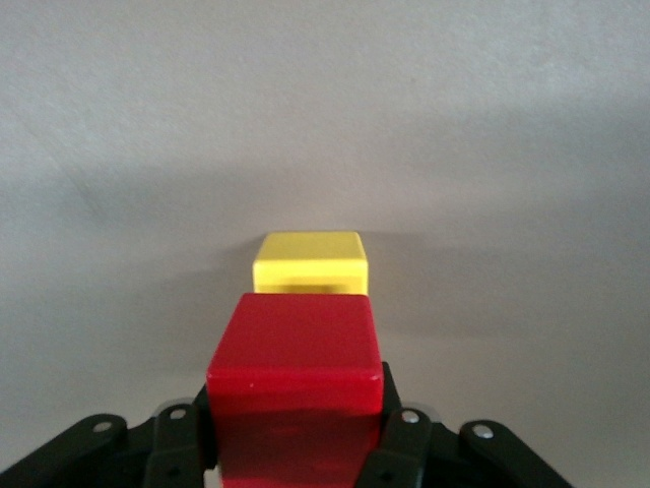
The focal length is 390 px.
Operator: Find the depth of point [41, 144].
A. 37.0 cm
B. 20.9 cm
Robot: B
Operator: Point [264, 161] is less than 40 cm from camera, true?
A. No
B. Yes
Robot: B
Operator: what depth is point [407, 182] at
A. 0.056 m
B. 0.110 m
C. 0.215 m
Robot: C
